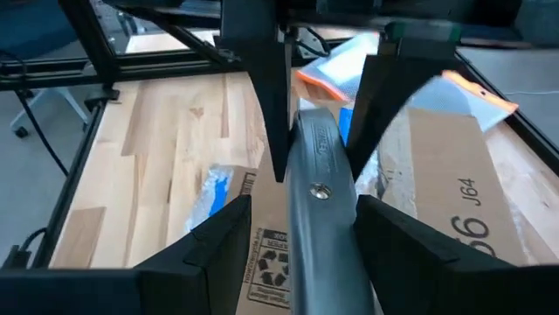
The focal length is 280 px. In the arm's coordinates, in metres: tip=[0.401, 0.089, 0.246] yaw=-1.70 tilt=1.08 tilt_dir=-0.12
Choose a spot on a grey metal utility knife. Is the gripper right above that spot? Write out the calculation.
Grey metal utility knife: at (323, 201)
Where the gripper would land: (304, 208)
Gap right in the picture ≈ 0.007 m
Gap up in the picture ≈ 0.003 m
Picture right, in the arm's axes = (cos(yaw), sin(yaw)) = (cos(-1.70), sin(-1.70)) = (-0.129, -0.992)
Picture up, in the arm's axes = (-sin(yaw), cos(yaw)) = (0.992, -0.129)
Move = gap right × picture right + gap up × picture up = 0.007 × (-0.129, -0.992) + 0.003 × (0.992, -0.129) = (0.002, -0.007) m
Target = tip + move = (0.401, 0.089) + (0.002, -0.007) = (0.403, 0.082) m
Length of the move = √(0.002² + (-0.007)²) = 0.007 m
Lined up (within 0.02 m)? 0.007 < 0.02, so yes
